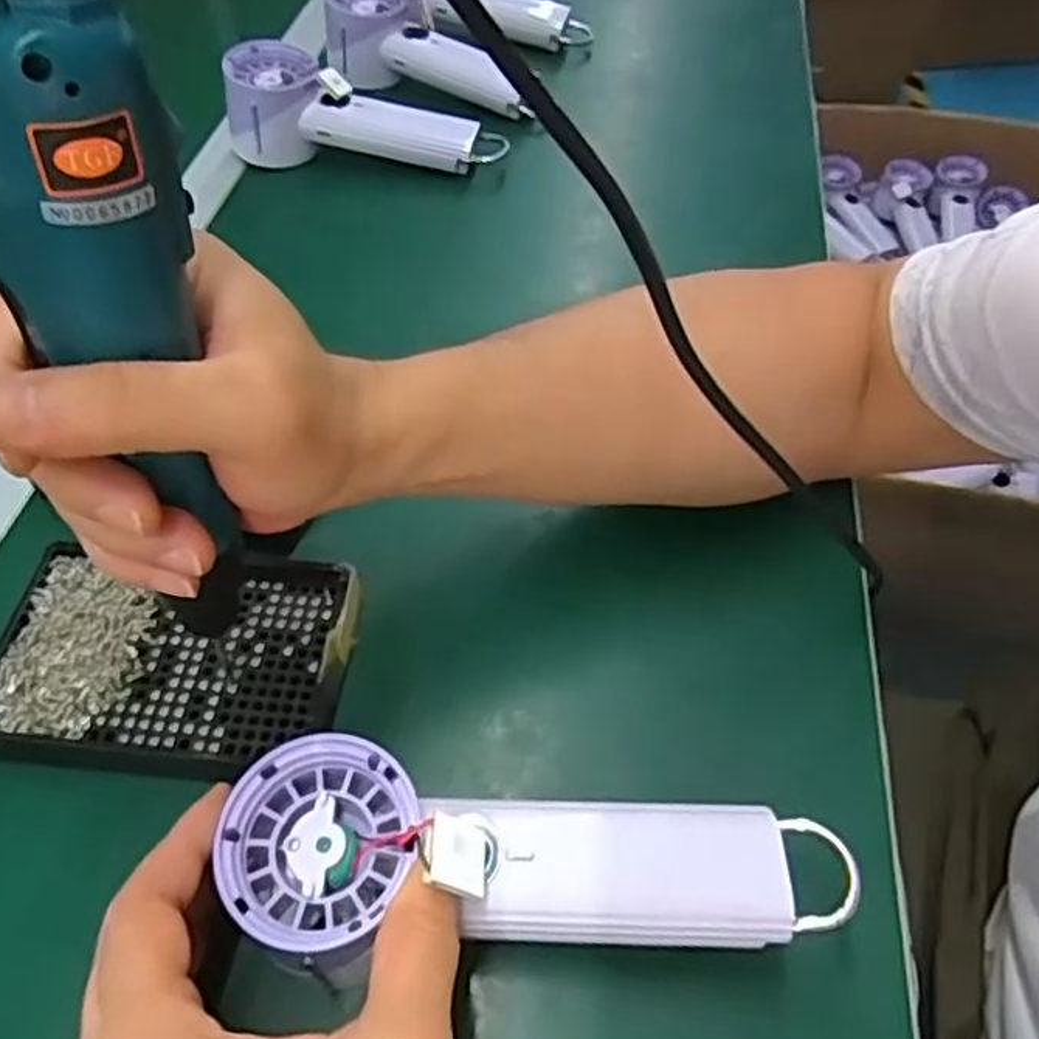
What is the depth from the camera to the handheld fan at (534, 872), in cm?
26.6
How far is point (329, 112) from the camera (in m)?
0.567
